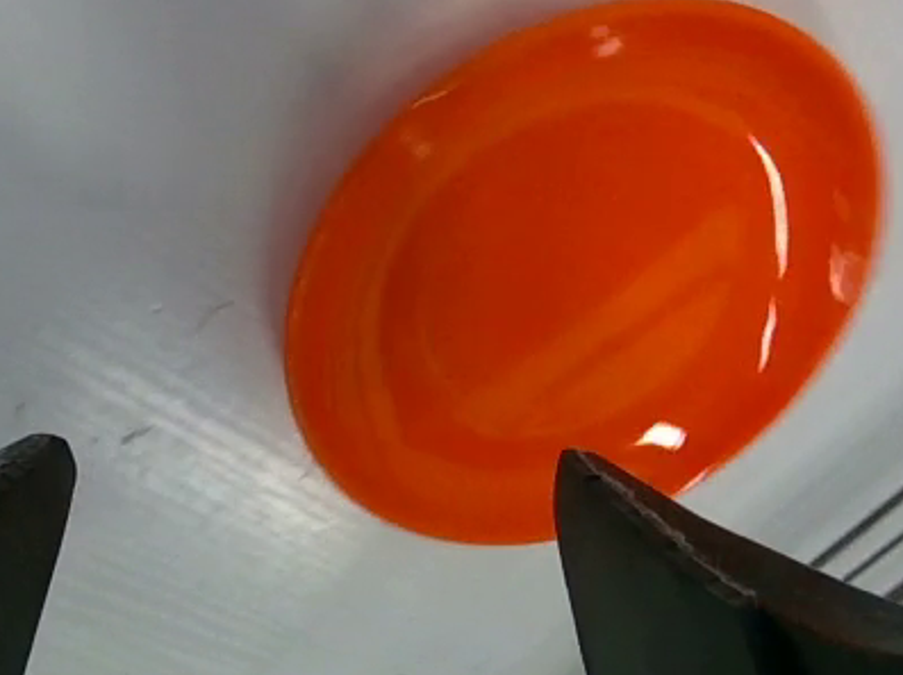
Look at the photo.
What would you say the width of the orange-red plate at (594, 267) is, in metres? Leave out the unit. 0.156
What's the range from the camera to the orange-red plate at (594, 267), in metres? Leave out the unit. 0.225
